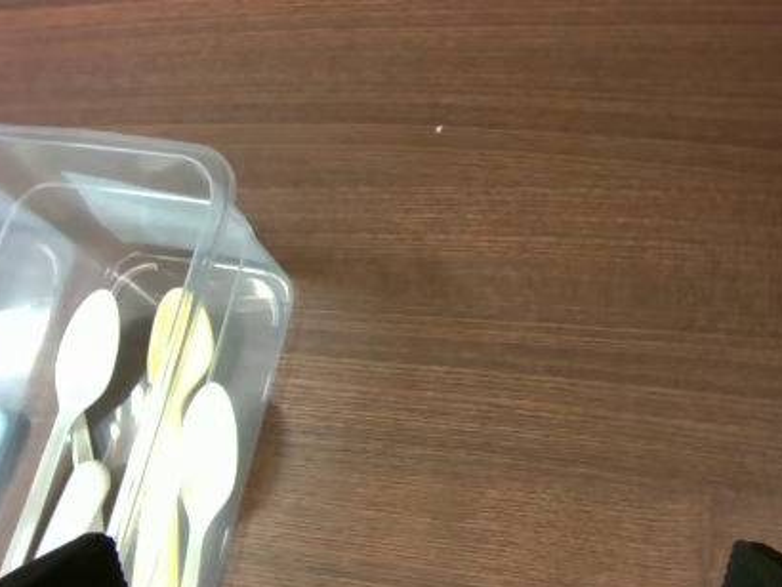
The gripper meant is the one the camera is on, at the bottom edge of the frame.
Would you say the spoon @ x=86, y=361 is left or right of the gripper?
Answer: left
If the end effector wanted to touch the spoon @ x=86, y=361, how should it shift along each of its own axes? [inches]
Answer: 6.6 to the left; 2.5 down; 7.8 forward
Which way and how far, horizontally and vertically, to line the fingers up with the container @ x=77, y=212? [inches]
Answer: 6.6 to the left; 0.2 up
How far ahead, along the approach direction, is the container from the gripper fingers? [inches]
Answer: 8.8
